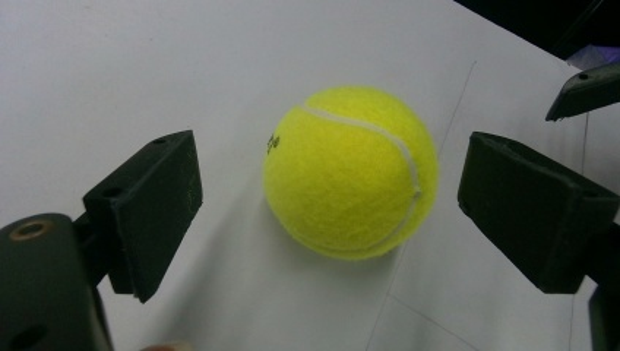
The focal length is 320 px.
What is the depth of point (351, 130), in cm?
9.6
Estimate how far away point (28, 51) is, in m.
0.152
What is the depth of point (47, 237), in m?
0.061
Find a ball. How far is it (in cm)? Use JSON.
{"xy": [351, 171], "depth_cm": 9.4}
